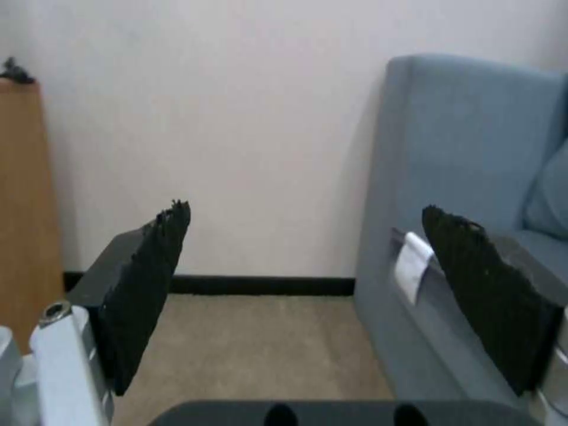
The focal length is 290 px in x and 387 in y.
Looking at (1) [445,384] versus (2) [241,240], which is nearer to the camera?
(1) [445,384]

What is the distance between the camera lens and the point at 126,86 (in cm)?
72.4

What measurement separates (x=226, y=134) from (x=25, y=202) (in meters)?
0.450

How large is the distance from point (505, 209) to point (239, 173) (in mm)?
707

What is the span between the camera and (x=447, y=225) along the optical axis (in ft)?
0.350

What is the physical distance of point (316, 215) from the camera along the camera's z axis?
0.887 metres

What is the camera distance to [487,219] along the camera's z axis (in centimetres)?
73.6

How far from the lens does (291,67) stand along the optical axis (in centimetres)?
77.5

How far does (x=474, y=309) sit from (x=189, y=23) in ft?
2.595

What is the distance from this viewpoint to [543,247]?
63.8 cm

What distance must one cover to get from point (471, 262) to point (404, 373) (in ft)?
2.008

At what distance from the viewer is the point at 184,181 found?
0.802 meters

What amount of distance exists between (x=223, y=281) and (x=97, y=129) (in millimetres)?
462

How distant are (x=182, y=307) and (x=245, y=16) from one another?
62.5cm

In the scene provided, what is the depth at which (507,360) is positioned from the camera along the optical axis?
82mm

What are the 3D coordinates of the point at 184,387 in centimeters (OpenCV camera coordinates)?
(-22.2, 28.9, 62.9)

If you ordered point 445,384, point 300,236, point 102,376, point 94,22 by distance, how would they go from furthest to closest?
point 300,236
point 94,22
point 445,384
point 102,376

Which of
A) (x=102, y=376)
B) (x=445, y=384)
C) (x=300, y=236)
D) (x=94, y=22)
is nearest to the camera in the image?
(x=102, y=376)

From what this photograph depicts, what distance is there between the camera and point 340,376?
70.6cm

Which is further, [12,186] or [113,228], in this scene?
[113,228]

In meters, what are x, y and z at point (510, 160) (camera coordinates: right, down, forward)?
(0.569, -0.102, 0.720)

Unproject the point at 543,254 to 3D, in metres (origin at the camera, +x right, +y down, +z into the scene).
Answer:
(0.544, 0.064, 0.601)

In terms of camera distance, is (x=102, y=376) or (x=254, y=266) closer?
(x=102, y=376)
